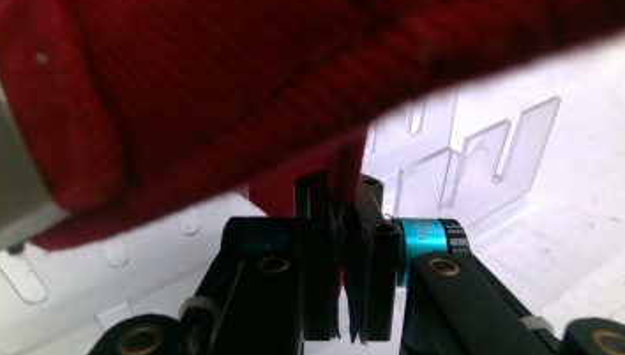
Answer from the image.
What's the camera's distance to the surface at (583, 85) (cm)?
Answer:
The camera is 34.7 centimeters from the surface at (583, 85).
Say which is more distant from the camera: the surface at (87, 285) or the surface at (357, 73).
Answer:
Farther: the surface at (87, 285)
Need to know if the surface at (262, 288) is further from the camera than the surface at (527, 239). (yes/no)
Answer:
no
